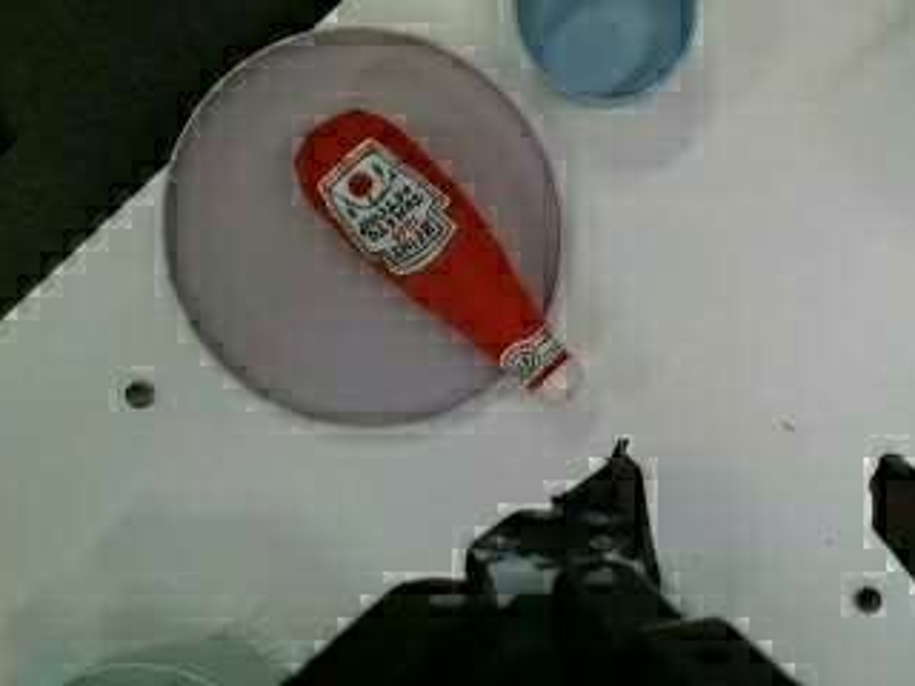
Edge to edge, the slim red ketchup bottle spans 6 centimetres.
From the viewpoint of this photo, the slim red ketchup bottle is 51 centimetres away.
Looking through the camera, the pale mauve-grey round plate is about 52 centimetres away.
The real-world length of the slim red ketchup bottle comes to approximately 21 centimetres.
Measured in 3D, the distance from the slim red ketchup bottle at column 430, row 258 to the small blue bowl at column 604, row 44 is 17 centimetres.
